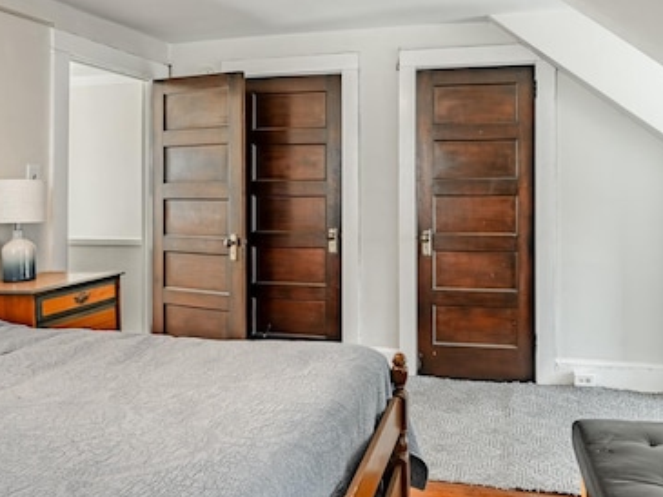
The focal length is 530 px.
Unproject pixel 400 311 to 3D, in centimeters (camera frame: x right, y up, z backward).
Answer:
(50, -43, -374)

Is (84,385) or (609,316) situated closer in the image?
(84,385)

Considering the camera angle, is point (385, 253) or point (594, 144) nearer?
point (594, 144)

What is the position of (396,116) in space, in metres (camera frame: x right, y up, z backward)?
(0.47, 0.94, -3.67)

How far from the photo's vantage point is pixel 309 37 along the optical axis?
12.7 feet

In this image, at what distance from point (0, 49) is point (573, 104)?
132 inches

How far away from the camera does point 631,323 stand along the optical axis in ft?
10.7

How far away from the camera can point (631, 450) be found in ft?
5.71

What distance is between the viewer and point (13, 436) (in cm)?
129

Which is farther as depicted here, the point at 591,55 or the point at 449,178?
the point at 449,178

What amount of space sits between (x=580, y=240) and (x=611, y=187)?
397 mm

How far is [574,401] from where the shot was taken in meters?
3.15

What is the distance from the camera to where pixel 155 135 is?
13.5 ft

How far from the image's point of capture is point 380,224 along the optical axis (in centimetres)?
380

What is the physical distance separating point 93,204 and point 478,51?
3261 mm

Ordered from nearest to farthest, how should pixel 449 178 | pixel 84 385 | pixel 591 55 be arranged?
1. pixel 84 385
2. pixel 591 55
3. pixel 449 178

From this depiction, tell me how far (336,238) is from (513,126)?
1.49 meters

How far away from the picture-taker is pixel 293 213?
4050mm

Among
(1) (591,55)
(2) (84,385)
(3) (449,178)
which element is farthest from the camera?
(3) (449,178)

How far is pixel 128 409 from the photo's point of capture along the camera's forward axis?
142 centimetres

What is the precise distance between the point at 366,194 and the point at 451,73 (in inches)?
41.1

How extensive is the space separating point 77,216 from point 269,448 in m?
4.04

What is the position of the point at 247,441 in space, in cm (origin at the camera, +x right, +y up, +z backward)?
(-16, -40, -120)
